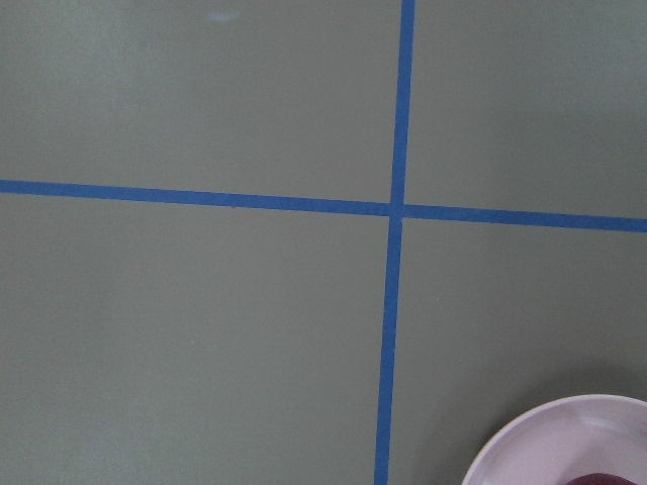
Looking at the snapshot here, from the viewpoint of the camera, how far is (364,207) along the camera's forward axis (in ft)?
1.153

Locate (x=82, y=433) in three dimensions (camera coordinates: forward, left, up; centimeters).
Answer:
(35.5, 18.3, -14.4)

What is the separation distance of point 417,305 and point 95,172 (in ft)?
0.869

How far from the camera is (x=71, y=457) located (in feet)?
1.163

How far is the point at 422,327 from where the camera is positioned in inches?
13.67

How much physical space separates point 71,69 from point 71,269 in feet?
0.510

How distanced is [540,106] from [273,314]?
0.825ft

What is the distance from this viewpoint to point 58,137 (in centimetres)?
36.3

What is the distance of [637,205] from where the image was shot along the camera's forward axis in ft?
1.124

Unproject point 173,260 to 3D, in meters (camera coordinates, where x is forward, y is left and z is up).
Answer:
(0.357, 0.114, -0.012)

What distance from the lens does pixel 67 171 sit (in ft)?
1.187

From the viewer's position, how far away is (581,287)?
0.343 meters

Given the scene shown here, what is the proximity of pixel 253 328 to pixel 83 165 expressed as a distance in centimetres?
18.2

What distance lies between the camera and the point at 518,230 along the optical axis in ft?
1.136

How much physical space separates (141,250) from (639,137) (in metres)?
0.381

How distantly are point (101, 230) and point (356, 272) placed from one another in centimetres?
19.7

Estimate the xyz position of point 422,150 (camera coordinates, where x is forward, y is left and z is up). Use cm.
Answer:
(35.0, -7.4, 7.1)

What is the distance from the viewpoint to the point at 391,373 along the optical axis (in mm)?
347
